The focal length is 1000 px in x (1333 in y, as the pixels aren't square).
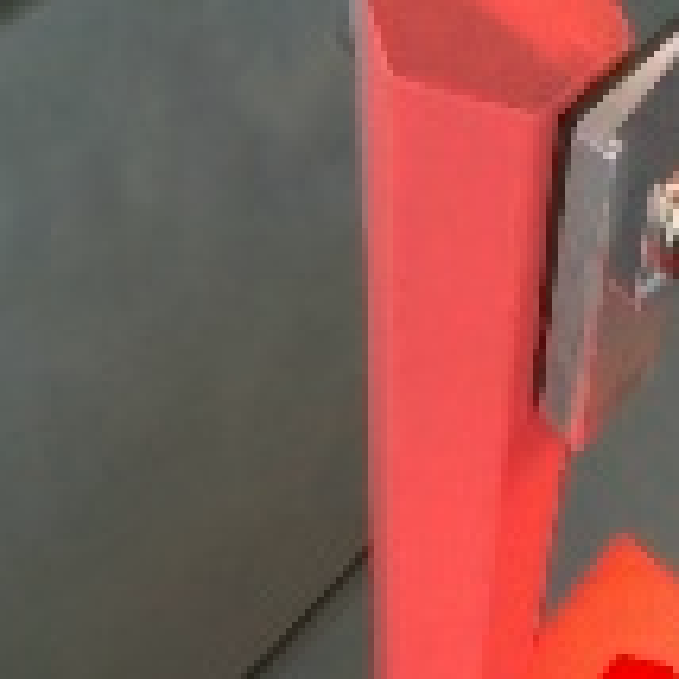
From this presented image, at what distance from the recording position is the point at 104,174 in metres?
0.398

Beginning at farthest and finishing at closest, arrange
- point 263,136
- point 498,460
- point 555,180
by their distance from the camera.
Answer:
point 263,136, point 498,460, point 555,180

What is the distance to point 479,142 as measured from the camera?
4.88 inches

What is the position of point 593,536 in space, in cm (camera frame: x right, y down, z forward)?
(11.4, 6.6, 43.4)

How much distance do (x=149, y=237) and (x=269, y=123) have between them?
6.5 centimetres

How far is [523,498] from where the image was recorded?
0.540 feet

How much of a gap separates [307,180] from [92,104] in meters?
0.091

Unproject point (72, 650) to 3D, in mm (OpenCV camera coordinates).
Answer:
(-99, 87, 374)

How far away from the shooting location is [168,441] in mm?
398

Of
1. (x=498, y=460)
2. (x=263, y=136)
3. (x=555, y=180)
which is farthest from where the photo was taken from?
(x=263, y=136)

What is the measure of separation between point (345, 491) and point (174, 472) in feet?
0.248

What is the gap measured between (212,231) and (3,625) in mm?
140

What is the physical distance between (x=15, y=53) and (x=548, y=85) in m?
0.307

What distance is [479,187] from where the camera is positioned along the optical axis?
12.9cm

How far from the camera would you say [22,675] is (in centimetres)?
36.5

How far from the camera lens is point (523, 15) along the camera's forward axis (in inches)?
5.03

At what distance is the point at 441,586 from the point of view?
0.583ft

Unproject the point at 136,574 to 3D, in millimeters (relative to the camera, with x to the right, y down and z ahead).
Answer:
(-78, 69, 388)

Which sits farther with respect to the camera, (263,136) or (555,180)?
(263,136)

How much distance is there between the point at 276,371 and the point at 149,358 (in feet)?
0.175

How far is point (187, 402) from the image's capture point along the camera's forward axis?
0.403m
